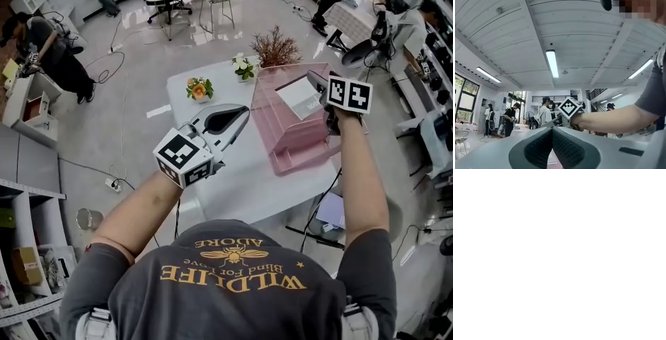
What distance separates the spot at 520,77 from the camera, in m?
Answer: about 3.24 m
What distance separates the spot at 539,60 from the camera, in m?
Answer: about 2.33 m
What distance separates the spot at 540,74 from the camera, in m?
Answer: about 3.07 m
